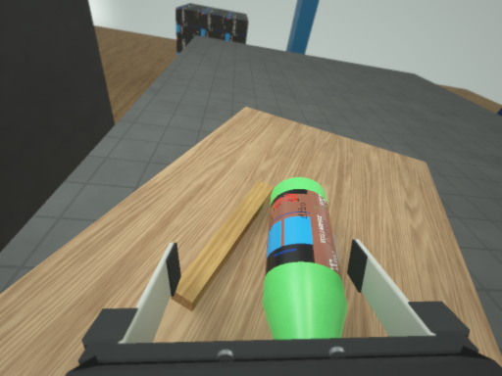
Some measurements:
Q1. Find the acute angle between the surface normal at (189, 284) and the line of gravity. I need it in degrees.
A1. 0°

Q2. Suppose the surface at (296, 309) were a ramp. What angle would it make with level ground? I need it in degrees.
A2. 35°

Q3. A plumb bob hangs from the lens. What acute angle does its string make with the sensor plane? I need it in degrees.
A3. 39°

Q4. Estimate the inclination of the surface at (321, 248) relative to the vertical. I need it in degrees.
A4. 77°

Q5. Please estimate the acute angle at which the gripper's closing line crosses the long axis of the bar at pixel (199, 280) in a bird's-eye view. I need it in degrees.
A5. 63°

